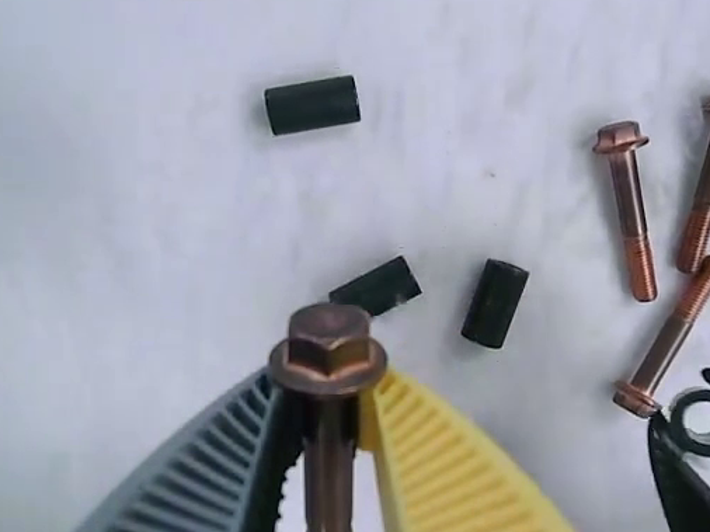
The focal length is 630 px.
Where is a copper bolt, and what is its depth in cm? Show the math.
Location: (634, 393)
Edges: (631, 410), (708, 256)
Apparent span = √((708 − 631)² + (410 − 256)²) = 172 px
Physical span ≈ 7.2 cm
Distance from the camera = focal length × physical span / apparent span = 630 × 7.2 / 172 = 26.4 cm
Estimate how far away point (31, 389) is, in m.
0.279
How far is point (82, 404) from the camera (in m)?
0.279
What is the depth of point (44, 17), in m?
0.257
